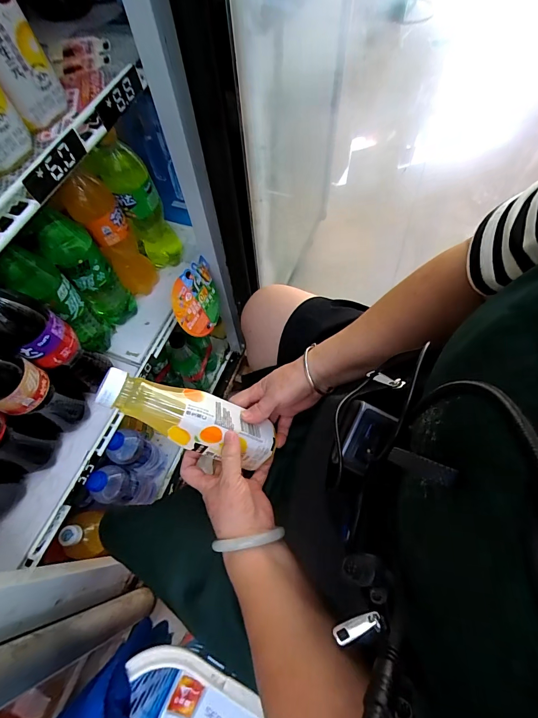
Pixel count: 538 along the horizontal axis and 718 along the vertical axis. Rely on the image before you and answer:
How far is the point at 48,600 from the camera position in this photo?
437mm

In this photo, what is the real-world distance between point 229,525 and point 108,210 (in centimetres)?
42.4

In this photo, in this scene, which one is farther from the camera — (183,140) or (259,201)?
(259,201)

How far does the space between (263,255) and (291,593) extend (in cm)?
46.8

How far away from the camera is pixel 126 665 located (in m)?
0.327

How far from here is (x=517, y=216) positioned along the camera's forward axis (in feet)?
0.788

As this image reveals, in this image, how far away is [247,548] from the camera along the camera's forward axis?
31.7 centimetres

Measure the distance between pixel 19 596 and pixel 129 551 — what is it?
117 mm

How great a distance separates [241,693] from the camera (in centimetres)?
31.2

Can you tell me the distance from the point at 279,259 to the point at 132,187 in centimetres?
26.6

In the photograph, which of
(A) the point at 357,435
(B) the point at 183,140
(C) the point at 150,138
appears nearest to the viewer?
(A) the point at 357,435

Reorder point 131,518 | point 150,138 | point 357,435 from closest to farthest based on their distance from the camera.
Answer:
1. point 357,435
2. point 131,518
3. point 150,138

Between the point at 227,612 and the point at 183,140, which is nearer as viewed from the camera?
the point at 227,612

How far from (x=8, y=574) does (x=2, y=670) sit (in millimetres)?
87

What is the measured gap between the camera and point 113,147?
0.442 metres

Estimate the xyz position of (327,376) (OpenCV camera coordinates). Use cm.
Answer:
(6.7, 2.0, 39.5)

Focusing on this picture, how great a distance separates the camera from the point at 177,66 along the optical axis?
1.149ft

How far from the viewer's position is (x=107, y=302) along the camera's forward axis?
53.7 centimetres

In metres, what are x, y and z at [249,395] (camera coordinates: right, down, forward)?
(-0.024, 0.046, 0.427)

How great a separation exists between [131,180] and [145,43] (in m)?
0.169

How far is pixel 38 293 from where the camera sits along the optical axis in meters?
0.419

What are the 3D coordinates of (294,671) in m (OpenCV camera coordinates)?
(0.017, 0.210, 0.232)

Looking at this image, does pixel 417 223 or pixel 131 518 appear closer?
pixel 131 518
